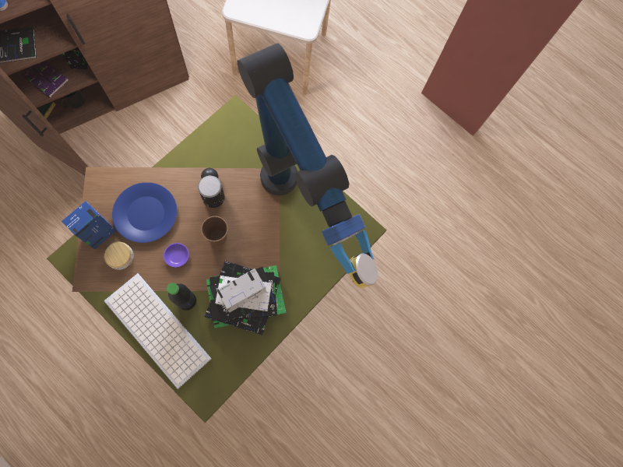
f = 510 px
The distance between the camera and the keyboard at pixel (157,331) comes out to 5.2 ft.
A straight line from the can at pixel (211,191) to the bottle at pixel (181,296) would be 1.1 ft long.
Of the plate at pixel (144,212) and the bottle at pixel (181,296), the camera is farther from the plate.
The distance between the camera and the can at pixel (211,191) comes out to 5.3 ft.
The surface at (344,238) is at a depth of 4.2 ft.
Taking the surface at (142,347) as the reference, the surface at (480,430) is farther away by 2.4 ft.
